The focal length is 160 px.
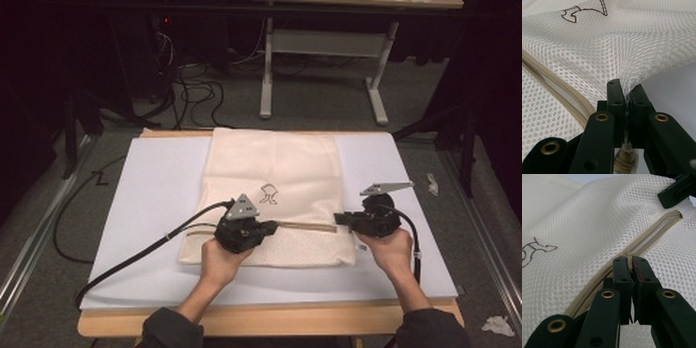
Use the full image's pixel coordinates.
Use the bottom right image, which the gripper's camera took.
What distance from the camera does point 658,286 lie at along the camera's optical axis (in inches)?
2.95

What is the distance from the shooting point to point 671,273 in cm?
13.6

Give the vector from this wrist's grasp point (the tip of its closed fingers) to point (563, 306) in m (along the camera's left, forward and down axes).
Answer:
(0.045, 0.000, 0.025)

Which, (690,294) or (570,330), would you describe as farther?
(690,294)

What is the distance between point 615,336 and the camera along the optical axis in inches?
1.97

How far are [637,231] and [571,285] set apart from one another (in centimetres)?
8.9

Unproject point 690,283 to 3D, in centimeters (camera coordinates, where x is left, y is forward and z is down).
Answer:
(-7.1, 13.5, 2.0)

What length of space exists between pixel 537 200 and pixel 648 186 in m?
0.210

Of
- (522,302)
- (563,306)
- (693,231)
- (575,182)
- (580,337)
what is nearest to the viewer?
(580,337)

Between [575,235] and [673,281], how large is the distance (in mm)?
143

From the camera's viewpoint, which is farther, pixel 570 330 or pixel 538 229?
pixel 538 229

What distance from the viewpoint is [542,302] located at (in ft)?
0.413

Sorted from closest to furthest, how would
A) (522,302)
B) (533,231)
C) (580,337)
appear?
(580,337)
(522,302)
(533,231)

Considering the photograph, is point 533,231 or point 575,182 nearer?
point 533,231

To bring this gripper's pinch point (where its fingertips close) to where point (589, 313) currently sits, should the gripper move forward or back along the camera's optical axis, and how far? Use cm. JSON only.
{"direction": "back", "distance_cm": 5.3}

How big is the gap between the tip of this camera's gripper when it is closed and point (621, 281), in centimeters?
3.6

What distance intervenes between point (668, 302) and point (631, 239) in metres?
0.099

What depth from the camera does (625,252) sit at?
13.8 cm

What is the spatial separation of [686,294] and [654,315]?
0.070 meters

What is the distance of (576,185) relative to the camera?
35.1cm

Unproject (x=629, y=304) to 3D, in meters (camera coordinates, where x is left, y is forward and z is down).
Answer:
(-0.010, 0.079, 0.022)

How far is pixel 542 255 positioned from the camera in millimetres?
186

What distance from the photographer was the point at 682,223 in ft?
0.646

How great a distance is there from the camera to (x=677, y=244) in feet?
0.557

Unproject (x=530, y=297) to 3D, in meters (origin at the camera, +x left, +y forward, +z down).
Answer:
(0.071, 0.144, 0.033)

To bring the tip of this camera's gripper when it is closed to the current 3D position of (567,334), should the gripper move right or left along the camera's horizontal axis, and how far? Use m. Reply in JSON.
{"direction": "left", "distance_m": 0.027}

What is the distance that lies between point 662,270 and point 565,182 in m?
0.320
